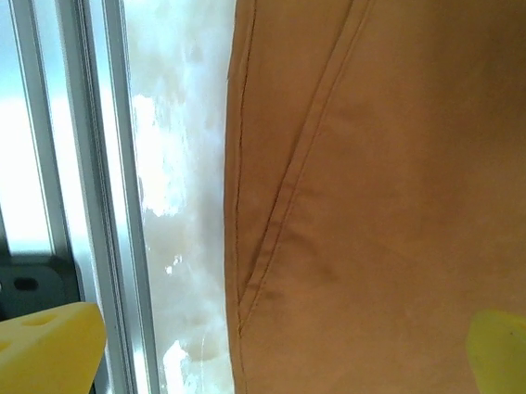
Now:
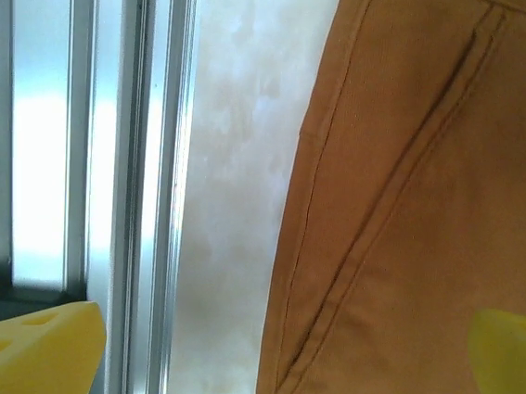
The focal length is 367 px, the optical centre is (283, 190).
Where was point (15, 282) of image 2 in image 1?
[12, 251]
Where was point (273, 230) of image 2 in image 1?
[219, 178]
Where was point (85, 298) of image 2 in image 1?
[73, 263]
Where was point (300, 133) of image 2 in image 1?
[226, 90]
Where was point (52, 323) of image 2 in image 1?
on the gripper
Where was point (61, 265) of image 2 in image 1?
[47, 235]
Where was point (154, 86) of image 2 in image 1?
[95, 70]
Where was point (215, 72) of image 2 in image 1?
[145, 49]
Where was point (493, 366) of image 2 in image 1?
on the gripper
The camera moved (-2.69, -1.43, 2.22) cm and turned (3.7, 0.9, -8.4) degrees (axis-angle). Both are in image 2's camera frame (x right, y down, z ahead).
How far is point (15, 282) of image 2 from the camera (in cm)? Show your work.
Same point in image 1: (12, 251)
Lens distortion: small
Without the rotation = (12, 251) rotated by (-3.7, -0.9, 8.4) degrees = (-8, 235)
Shift in y = 235 − 282 = -47 px
Pixels from centre = 235 − 190 = 45 px
Depth = (focal length × move down − pixels from centre × move ahead) / shift = (367 × (-1.43) − 45 × 2.22) / (-47) = (-524.81 − 99.9) / (-47) = -624.71 / (-47) = 13.3 cm
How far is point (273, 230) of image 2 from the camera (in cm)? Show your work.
Same point in image 1: (219, 178)
Lens distortion: small
Without the rotation = (219, 178) rotated by (-3.7, -0.9, 8.4) degrees = (214, 192)
Shift in x = 214 − 273 = -59 px
Pixels from centre = 214 − 283 = -69 px
Depth = (focal length × move right − pixels from centre × move ahead) / shift = (367 × (-2.69) − (-69) × 2.22) / (-59) = (-987.23 − (-153.18)) / (-59) = -834.05 / (-59) = 14.1 cm
